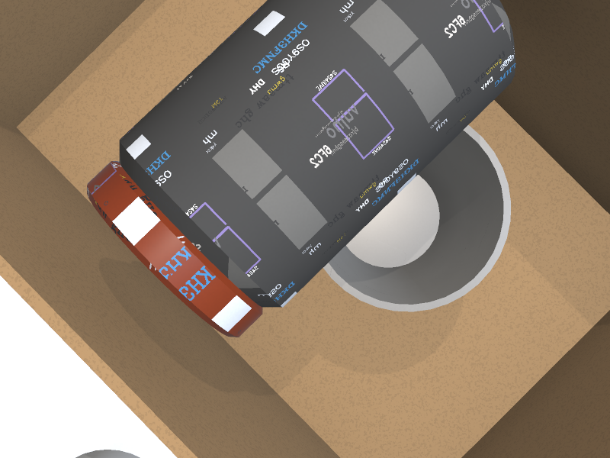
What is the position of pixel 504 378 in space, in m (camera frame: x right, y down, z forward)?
(0.105, 0.079, 0.379)

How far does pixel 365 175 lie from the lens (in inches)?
8.99

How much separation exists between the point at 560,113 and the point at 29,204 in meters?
0.234

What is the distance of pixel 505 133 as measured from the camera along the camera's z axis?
38.2cm

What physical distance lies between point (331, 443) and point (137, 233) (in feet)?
0.680

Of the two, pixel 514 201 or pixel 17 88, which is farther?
pixel 514 201

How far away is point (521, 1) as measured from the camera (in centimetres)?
27.6

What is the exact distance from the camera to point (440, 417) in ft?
1.244

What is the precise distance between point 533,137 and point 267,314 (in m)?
0.169

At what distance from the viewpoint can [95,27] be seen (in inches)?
14.50

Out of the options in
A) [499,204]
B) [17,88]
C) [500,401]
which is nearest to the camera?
[499,204]

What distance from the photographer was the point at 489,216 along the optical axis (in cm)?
31.2

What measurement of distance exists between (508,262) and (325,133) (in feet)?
0.645

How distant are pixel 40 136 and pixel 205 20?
4.25 inches

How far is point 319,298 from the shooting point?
0.382 metres

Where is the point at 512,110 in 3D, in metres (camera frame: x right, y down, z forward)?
(0.108, -0.062, 0.374)

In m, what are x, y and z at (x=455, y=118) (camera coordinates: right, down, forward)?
(0.050, -0.037, 0.240)

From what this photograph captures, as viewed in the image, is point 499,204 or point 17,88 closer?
point 499,204

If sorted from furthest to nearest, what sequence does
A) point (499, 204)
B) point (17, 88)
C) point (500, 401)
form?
point (500, 401) → point (17, 88) → point (499, 204)

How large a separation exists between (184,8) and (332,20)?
188 millimetres

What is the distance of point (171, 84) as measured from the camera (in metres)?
0.386

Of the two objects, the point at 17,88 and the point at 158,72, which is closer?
the point at 17,88

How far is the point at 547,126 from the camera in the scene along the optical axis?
35.3 centimetres
